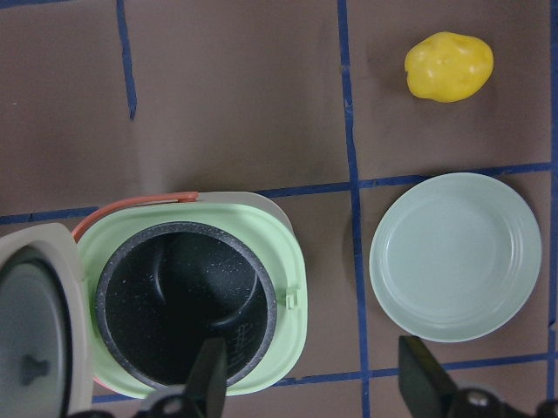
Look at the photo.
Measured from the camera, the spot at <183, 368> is 35.5 centimeters away.
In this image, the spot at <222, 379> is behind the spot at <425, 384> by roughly 2.2 centimeters.
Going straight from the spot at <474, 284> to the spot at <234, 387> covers 31.5 centimeters.
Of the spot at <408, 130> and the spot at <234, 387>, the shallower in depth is the spot at <234, 387>.
